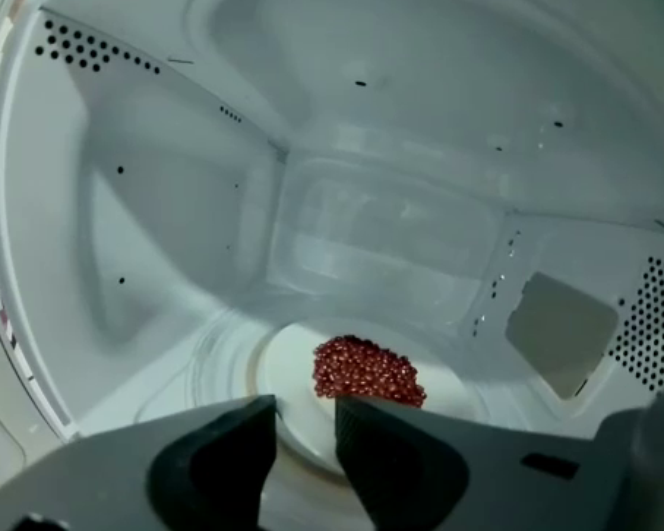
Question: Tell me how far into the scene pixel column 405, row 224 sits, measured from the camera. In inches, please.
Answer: Maybe 9.9 inches.

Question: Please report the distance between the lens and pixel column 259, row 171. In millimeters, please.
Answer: 203 millimeters from the camera.

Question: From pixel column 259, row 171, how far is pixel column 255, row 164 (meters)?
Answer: Looks like 0.011 meters.

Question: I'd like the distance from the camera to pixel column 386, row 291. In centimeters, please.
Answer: That's 28.1 centimeters.

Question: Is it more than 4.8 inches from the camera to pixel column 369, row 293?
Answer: Yes

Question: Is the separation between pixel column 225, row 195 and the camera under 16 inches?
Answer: Yes

